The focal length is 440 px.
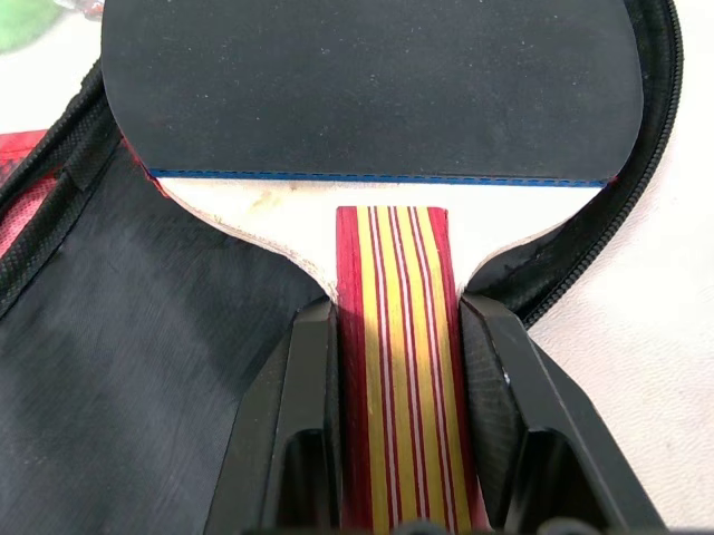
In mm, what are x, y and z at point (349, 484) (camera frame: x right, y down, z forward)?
(0, 37, 75)

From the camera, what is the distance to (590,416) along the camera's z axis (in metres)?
0.063

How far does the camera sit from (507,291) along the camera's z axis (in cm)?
10.9

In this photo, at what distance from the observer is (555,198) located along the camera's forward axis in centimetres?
10.8

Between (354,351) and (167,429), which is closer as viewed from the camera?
(354,351)

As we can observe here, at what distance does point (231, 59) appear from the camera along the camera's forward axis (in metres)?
0.114

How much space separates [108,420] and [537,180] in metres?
0.122

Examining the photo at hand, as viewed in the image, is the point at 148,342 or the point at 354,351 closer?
the point at 354,351

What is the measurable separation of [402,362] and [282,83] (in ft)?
0.254

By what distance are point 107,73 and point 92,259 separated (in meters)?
0.052

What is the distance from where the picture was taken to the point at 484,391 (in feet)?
0.236

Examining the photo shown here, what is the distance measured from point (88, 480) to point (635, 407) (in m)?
0.138

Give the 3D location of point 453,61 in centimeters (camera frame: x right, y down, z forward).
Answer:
(2.8, -5.6, 11.8)

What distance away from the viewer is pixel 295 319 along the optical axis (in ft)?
0.267

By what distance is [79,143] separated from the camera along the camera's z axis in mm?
141

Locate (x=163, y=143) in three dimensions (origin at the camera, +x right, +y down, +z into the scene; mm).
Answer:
(-46, -30, 106)

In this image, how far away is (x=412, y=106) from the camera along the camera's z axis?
113mm

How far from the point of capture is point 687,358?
0.117 metres

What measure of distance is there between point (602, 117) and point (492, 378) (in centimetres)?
8.8

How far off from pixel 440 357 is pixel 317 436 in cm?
3.1
